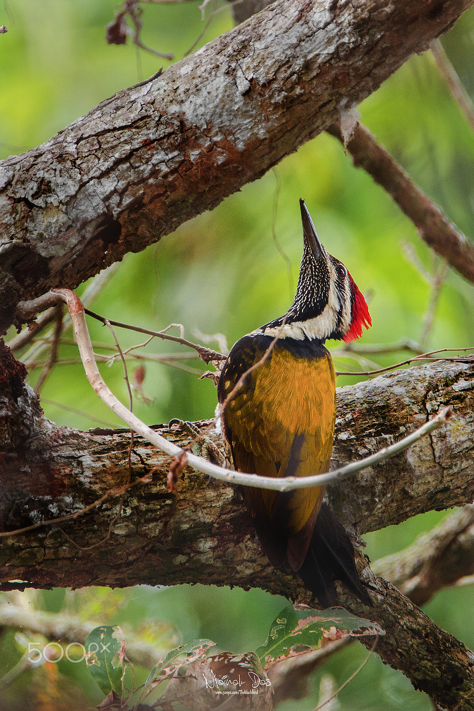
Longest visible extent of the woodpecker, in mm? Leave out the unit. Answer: 258
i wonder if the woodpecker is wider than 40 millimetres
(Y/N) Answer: Y
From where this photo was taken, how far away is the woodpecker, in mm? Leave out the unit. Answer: 390
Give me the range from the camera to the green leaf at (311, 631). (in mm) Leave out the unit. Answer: 369
